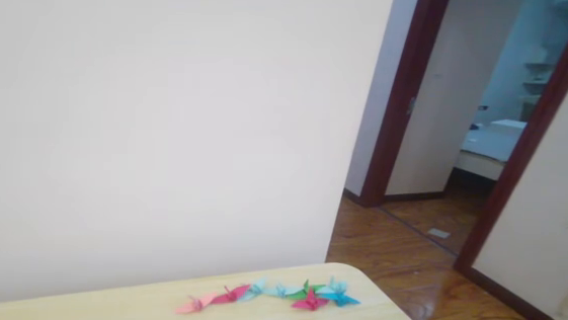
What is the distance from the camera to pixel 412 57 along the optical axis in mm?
2202

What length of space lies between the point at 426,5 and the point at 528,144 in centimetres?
120.8

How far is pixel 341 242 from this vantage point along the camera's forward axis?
195.7cm

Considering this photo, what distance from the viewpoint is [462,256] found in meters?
1.802

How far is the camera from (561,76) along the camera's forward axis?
138.2 centimetres

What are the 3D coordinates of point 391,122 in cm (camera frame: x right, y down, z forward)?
(71.1, -33.7, 235.2)

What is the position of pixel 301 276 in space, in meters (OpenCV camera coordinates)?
(0.029, 0.288, 0.600)

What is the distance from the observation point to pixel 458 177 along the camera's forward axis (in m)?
2.936

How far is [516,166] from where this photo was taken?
1.573 m

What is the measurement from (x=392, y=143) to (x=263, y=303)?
2.082 meters

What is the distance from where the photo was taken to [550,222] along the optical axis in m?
1.458

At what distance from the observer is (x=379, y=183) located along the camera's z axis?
8.322ft

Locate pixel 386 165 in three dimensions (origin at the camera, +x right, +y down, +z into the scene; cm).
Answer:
(72.4, 6.1, 248.7)

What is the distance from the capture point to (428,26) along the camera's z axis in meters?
2.095
